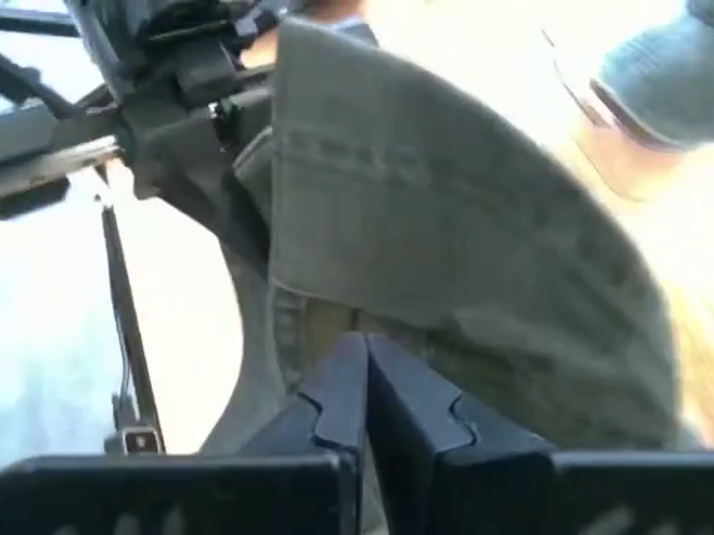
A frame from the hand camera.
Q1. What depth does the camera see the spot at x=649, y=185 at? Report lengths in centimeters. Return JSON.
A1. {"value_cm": 41.6}

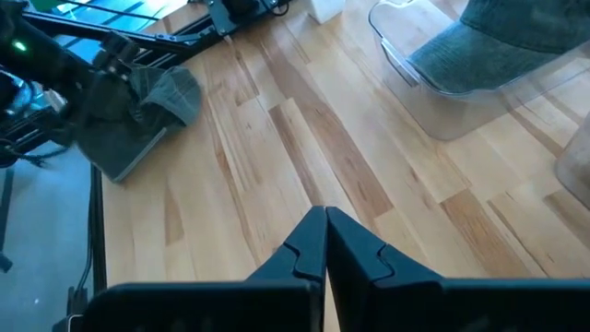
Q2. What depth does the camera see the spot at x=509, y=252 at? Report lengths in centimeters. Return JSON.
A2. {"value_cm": 30.6}

